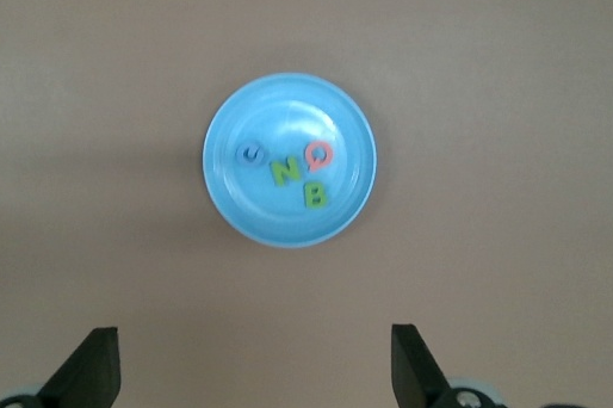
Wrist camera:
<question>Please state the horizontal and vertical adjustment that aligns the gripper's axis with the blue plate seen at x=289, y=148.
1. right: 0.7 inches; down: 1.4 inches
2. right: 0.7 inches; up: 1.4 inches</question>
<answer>2. right: 0.7 inches; up: 1.4 inches</answer>
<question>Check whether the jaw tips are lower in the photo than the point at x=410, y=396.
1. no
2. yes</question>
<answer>1. no</answer>
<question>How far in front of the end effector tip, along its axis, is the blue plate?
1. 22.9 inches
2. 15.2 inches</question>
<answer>2. 15.2 inches</answer>
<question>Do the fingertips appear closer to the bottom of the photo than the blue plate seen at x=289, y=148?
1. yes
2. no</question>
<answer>1. yes</answer>
